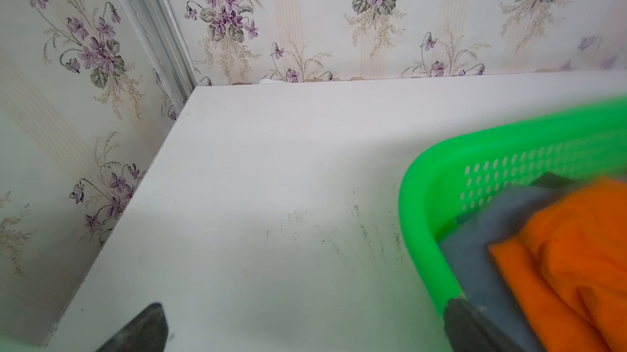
How should I move, left or right, to get my gripper in line with the green basket located at column 589, row 140?
Right, I think.

how far do the fingers have to go forward to get to the green basket located at column 589, row 140
It's 13.2cm.

